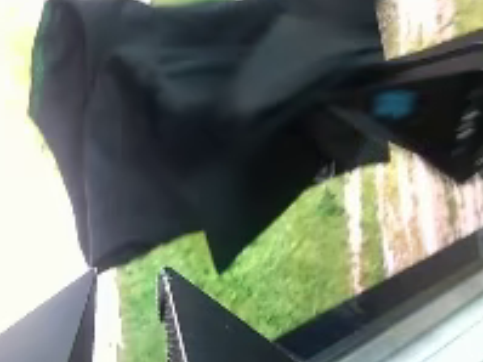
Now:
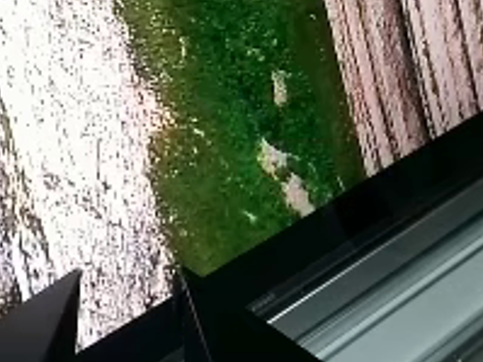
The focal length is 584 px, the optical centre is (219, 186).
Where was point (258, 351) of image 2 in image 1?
on the gripper
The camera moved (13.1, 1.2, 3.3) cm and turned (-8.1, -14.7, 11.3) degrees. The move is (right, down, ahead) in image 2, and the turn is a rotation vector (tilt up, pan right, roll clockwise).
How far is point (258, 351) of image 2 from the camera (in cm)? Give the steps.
In image 1: it moves with the camera, so can't triangulate
Estimated depth ≈ 11.0 cm
